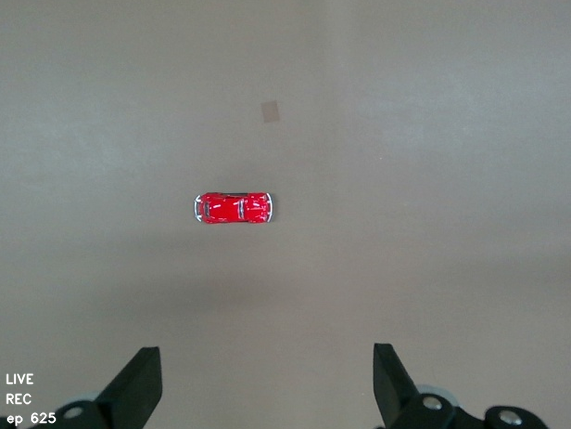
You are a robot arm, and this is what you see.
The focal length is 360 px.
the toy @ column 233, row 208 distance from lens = 53.3 cm.
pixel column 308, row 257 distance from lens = 56.1 cm.
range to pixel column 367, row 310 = 56.6 cm.
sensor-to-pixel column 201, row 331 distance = 59.1 cm.
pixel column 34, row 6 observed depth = 53.8 cm.
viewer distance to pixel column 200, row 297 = 58.3 cm.
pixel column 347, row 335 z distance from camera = 57.4 cm.
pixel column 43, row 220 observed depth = 58.3 cm.
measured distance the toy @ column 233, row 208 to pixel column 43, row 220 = 31.9 cm.
